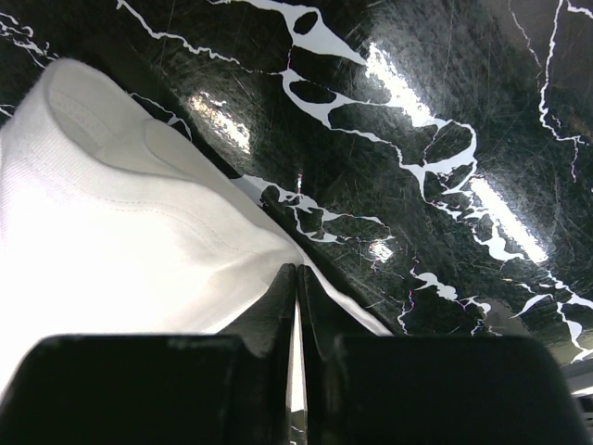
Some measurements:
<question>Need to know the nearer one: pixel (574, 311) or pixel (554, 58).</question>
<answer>Pixel (554, 58)</answer>
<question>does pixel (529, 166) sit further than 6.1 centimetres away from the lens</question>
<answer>Yes</answer>
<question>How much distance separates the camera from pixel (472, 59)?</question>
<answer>About 10.6 centimetres</answer>
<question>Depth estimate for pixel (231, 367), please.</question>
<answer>About 3.3 centimetres</answer>
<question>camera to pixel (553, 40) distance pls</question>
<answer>About 10.2 centimetres</answer>
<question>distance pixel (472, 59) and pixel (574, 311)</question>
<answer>About 15.8 centimetres</answer>
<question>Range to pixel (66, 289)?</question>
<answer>About 16.3 centimetres</answer>
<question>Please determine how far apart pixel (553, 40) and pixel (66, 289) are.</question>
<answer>About 20.5 centimetres</answer>
